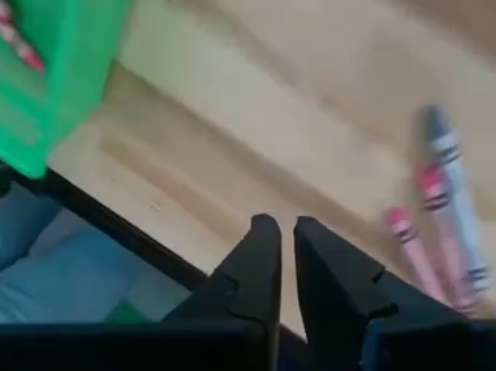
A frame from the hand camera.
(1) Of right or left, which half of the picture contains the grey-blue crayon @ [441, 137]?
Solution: Right.
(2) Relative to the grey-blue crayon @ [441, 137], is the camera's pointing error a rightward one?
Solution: No.
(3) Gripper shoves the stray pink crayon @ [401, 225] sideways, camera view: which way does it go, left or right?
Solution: Right.
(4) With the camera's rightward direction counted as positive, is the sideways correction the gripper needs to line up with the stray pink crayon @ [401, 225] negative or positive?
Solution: Positive.
